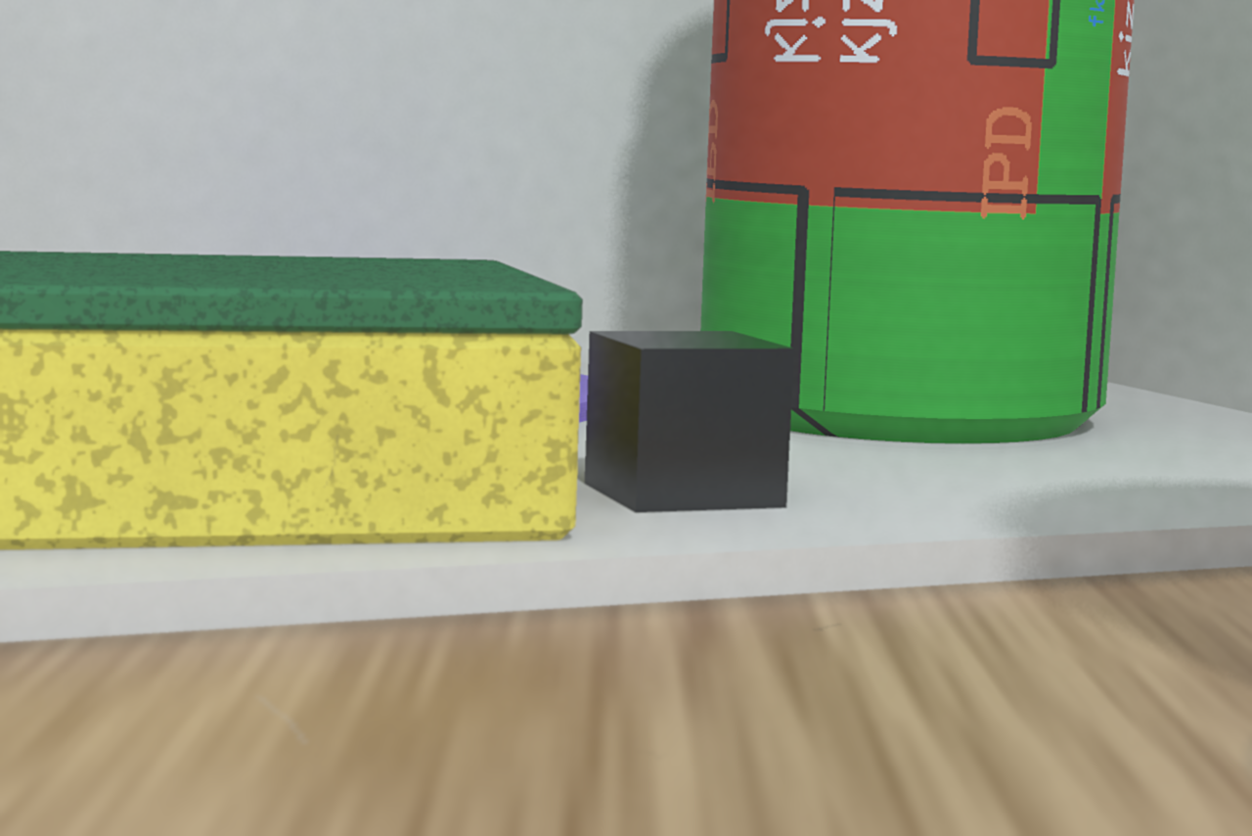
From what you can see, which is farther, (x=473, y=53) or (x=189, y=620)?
(x=473, y=53)

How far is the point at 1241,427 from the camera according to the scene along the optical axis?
0.44m

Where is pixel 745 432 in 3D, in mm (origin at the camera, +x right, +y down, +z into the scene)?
(19, 2, 320)

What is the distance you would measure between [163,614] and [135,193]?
0.23m

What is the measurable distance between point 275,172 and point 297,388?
0.21 metres

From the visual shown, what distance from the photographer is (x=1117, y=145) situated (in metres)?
0.41

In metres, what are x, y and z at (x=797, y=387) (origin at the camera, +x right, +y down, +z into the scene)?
(0.035, -0.006, 0.399)

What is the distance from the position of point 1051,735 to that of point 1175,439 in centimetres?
20.3

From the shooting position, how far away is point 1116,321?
510mm

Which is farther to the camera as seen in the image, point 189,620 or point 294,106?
point 294,106

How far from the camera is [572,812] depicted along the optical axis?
196 millimetres

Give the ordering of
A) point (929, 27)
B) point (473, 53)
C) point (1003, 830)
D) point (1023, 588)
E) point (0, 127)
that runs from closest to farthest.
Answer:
point (1003, 830) < point (1023, 588) < point (929, 27) < point (0, 127) < point (473, 53)

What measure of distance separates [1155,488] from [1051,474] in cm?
2.0

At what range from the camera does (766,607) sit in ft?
0.93

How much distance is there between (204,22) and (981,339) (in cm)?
20.1

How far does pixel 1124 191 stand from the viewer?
506 millimetres

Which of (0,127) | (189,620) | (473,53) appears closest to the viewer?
(189,620)

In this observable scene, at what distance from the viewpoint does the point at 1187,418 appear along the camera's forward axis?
0.45m

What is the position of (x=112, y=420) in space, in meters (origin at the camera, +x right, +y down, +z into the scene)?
(-0.070, 0.000, 0.272)

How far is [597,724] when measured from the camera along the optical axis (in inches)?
8.89

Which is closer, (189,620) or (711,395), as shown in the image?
(189,620)

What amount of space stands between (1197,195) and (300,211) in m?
0.22

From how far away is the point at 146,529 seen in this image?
0.903ft
